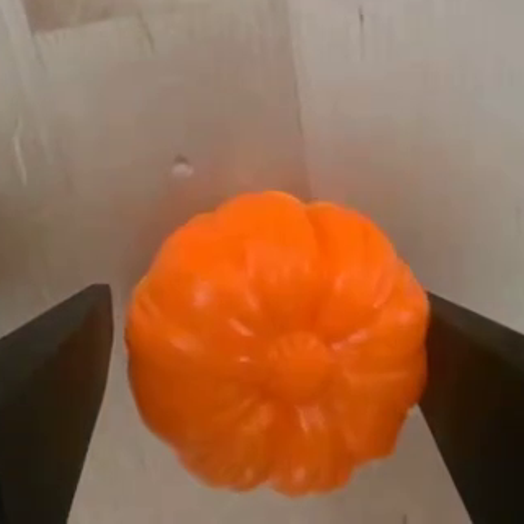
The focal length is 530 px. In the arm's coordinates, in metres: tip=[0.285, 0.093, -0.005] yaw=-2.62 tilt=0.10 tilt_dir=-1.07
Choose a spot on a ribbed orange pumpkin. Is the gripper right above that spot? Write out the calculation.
Ribbed orange pumpkin: pixel (275, 338)
Where the gripper would land: (263, 317)
Gap right in the image ≈ 0.000 m
Gap up in the image ≈ 0.007 m, ignoring height (the point only appears below the landing spot because of the viewpoint)
Image right, in the arm's axes = (cos(yaw), sin(yaw)) = (cos(-2.62), sin(-2.62)) = (-0.867, -0.498)
Image up, in the arm's axes = (-sin(yaw), cos(yaw)) = (0.498, -0.867)
Move = gap right × image right + gap up × image up = 0.000 × (-0.867, -0.498) + 0.007 × (0.498, -0.867) = (0.003, -0.006) m
Goal = tip + move = (0.285, 0.093) + (0.003, -0.006) = (0.288, 0.087) m
Length of the move = √(0.003² + (-0.006)²) = 0.007 m
Lined up (within 0.02 m)? 0.007 < 0.02, so yes
